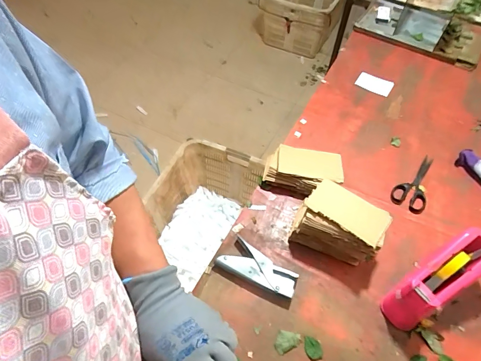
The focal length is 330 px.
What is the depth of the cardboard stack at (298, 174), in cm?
73.2
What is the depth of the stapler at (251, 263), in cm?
62.4
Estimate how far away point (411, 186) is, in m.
0.751
